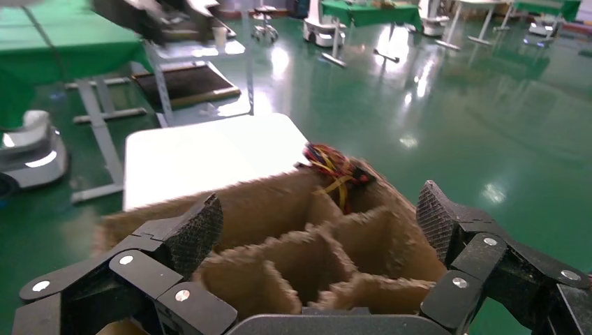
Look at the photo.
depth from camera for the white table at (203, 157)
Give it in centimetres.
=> The white table at (203, 157) sits about 96.4 cm away.
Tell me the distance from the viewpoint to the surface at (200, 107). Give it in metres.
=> Depth: 1.765 m.
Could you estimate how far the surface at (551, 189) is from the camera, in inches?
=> Around 79.2 in.
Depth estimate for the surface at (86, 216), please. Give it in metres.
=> Approximately 1.506 m.
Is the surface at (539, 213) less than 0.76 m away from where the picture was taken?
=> nope
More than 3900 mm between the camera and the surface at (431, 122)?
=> nope
